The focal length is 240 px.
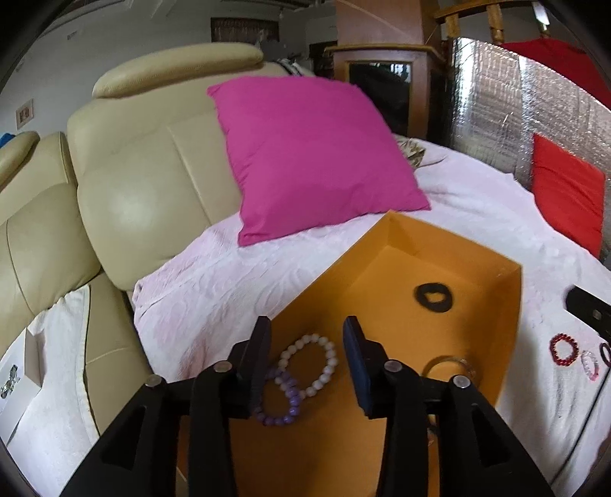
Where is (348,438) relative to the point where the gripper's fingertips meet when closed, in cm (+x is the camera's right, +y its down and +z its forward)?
(3.7, 11.5, 2.7)

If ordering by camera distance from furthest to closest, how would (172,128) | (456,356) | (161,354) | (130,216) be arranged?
1. (172,128)
2. (130,216)
3. (161,354)
4. (456,356)

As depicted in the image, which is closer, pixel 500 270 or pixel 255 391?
pixel 255 391

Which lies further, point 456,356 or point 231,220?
point 231,220

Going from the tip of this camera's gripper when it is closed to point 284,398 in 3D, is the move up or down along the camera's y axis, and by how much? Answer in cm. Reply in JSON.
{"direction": "down", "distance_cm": 9.1}

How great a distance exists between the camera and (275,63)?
62.2cm

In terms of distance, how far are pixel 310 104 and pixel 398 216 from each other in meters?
0.27

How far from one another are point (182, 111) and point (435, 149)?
0.68 m

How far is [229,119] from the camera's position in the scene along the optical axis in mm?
352

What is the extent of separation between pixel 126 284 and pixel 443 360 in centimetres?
51.1

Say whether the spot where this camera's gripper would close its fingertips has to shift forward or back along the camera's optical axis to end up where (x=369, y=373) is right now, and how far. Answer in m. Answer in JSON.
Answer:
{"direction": "back", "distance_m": 0.057}

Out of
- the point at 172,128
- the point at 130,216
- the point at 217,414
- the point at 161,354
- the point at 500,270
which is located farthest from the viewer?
the point at 172,128

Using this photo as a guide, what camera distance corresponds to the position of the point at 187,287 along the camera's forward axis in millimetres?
325

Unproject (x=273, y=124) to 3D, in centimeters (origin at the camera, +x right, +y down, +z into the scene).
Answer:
(-5.4, -23.2, 34.2)

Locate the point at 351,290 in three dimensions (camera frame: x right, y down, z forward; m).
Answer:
(0.056, 0.034, 0.282)

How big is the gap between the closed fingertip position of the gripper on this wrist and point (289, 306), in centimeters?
8.0

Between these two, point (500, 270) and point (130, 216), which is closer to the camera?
point (500, 270)

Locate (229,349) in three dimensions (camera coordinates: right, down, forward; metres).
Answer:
(-0.084, 0.097, 0.240)

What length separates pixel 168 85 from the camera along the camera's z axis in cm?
38.3

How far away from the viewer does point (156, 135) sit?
35.3 centimetres

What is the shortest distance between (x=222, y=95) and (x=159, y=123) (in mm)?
155

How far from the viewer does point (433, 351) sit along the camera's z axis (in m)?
0.20

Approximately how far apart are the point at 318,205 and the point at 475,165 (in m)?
0.52

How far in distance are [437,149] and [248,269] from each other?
0.63m

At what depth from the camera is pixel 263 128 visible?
339 mm

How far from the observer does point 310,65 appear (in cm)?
352.8

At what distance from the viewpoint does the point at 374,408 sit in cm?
6.4
